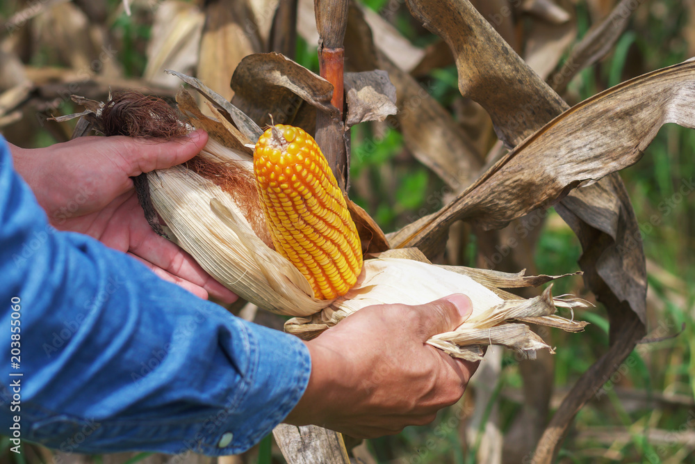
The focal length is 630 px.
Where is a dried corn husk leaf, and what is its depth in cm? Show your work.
Position in the image: (437, 287)
Edge pixels: (289, 321), (577, 327)
Apparent size = sqrt((577 - 289)^2 + (327 - 321)^2) = 288 px
True size: about 18.5 cm
Distance = focal length * true size / apparent size = 630 * 18.5 / 288 = 40.5 cm
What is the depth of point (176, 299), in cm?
28.8
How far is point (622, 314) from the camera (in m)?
0.471
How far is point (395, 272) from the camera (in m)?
0.410
